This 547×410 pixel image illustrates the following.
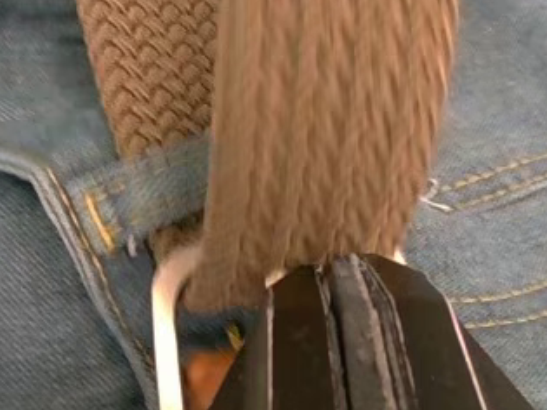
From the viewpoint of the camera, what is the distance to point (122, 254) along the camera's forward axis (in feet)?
0.432

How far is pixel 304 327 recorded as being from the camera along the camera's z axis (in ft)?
0.229

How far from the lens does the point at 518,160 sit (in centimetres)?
16.6

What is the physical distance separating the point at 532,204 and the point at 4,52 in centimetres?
12.8

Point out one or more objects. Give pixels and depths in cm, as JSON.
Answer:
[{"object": "long brown woven-fabric belt", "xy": [323, 59], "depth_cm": 7.8}]

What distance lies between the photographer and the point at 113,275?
131mm

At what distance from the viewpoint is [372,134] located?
81 millimetres

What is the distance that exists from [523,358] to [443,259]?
2.6 centimetres

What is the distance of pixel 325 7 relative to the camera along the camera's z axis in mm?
77

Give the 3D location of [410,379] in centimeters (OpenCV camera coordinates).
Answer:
(1.3, 1.7, 6.4)

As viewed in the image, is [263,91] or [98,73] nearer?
[263,91]

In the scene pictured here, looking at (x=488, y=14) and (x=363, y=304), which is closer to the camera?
(x=363, y=304)

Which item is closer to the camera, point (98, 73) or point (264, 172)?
point (264, 172)

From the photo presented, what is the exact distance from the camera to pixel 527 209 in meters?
0.156

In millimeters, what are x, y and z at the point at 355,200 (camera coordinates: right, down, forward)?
(10, 0, 83)

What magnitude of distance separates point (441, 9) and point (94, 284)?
83 mm

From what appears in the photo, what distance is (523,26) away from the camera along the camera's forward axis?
0.194 metres

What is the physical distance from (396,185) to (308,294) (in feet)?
0.065
